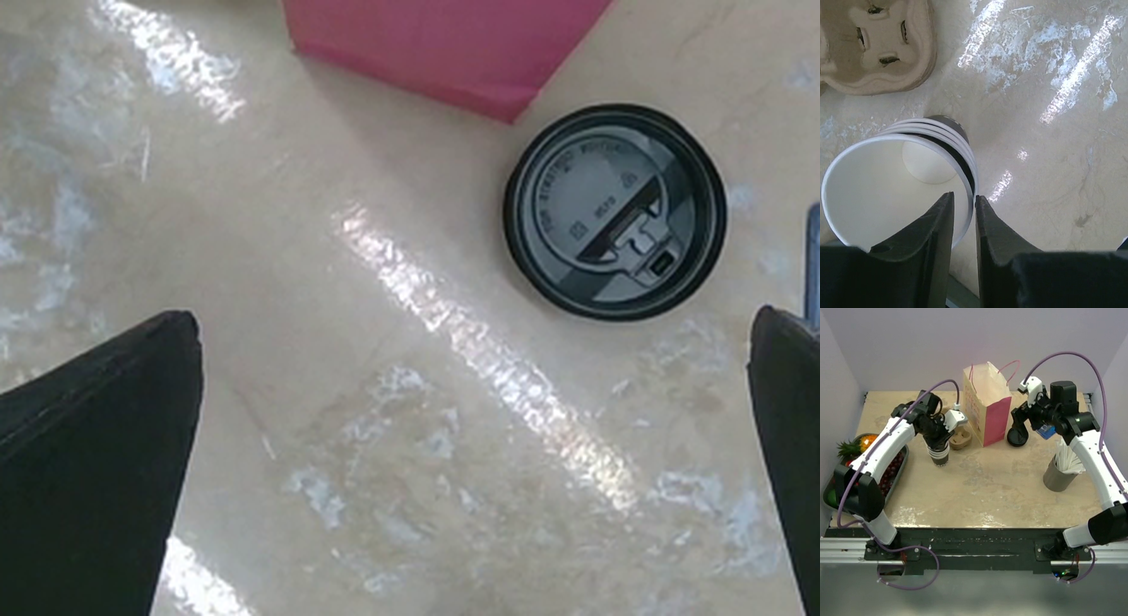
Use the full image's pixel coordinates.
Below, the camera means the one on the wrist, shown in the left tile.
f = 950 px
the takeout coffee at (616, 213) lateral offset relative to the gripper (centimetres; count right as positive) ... 5.9
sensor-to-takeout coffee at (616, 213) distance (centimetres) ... 41.3
